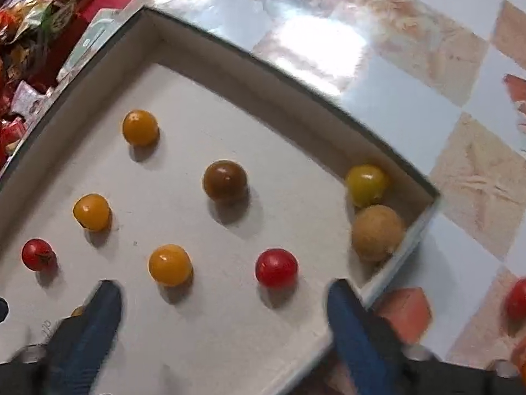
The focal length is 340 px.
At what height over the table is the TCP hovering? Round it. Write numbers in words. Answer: five centimetres
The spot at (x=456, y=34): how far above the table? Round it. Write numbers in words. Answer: zero centimetres
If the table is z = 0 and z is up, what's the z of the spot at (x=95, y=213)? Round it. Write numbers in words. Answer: two centimetres
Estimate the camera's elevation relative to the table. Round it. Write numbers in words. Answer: eighteen centimetres
